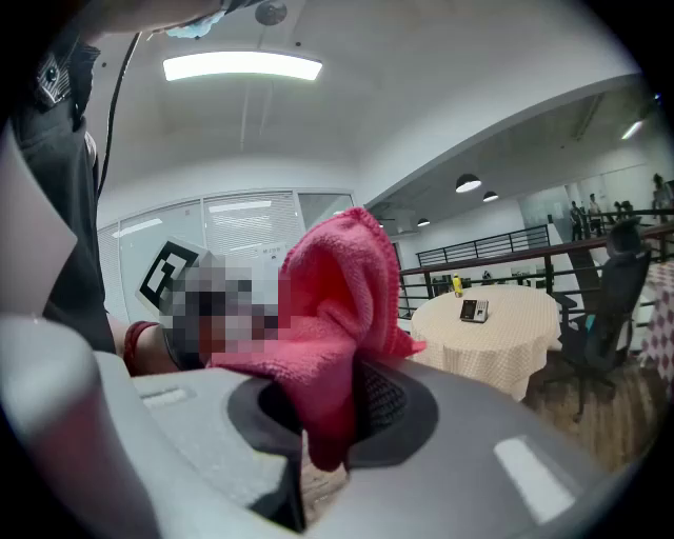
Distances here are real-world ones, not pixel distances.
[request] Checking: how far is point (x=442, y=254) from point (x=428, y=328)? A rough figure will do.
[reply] 8.63 metres.
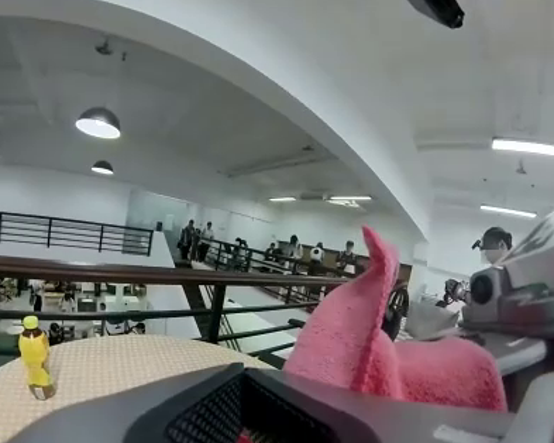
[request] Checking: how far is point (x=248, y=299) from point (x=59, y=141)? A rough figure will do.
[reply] 6.90 metres.
